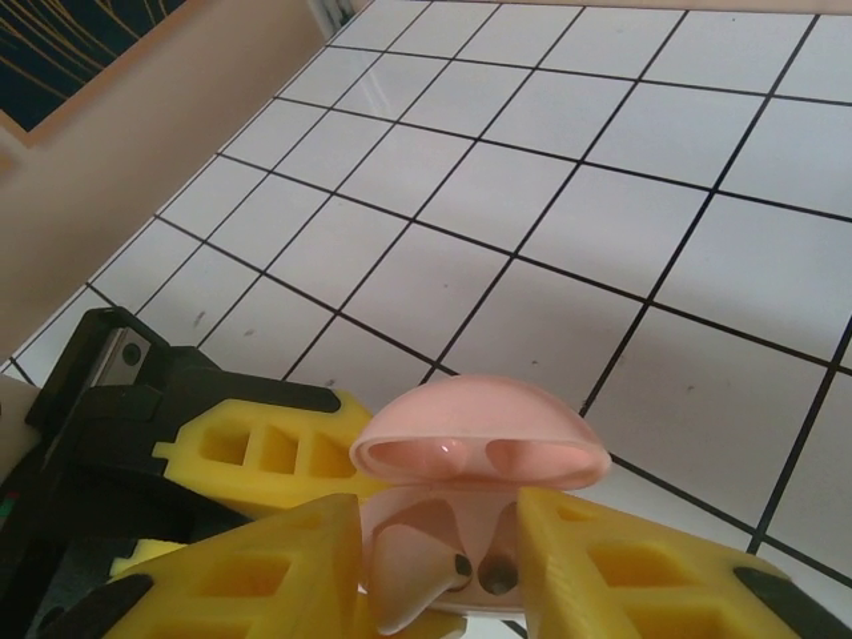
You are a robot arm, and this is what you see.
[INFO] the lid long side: 39 mm.
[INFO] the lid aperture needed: 21 mm.
